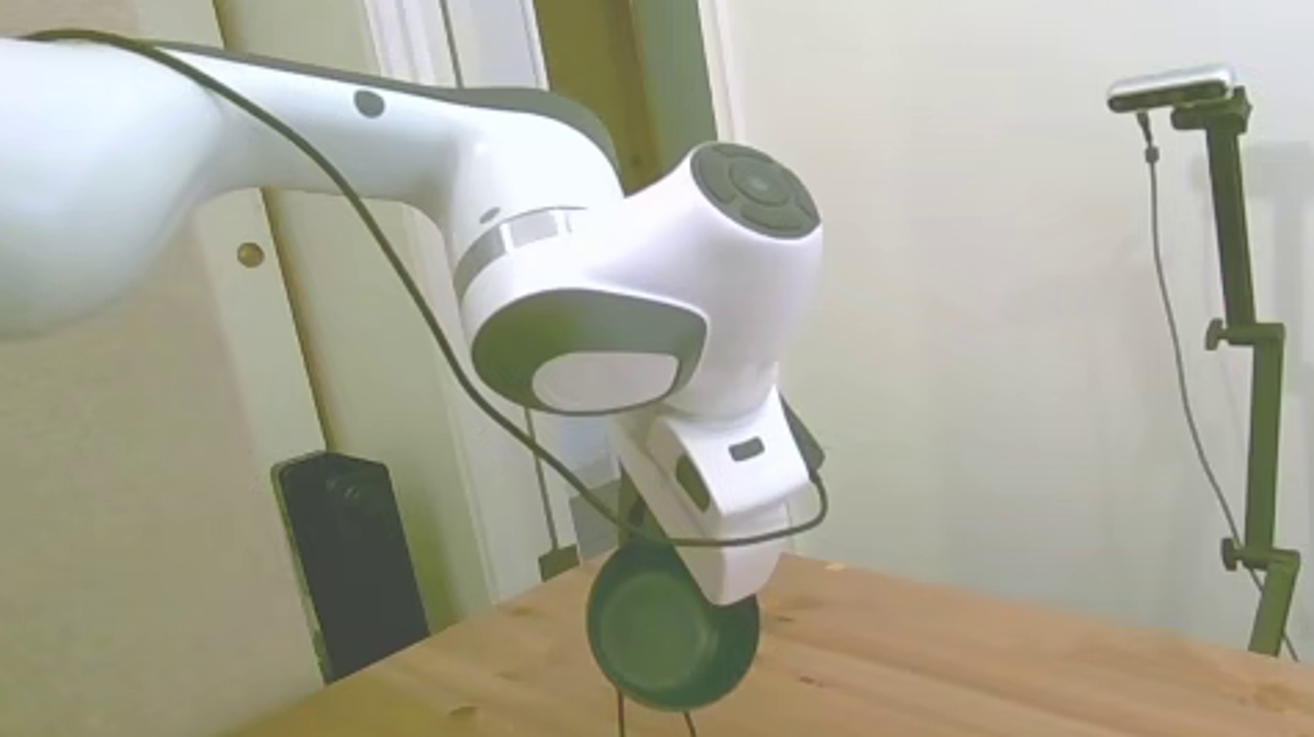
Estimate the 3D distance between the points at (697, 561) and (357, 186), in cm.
28.2
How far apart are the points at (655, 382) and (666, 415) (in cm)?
6.3
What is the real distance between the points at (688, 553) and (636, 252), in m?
0.228
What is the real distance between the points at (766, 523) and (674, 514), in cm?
7.0
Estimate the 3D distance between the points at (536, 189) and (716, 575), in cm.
24.4
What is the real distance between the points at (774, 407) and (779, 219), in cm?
14.5
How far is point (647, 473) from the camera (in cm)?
68.0
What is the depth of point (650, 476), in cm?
67.8
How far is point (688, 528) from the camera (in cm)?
65.6
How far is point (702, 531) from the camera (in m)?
0.644
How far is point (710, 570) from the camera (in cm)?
64.7
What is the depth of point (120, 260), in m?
0.400
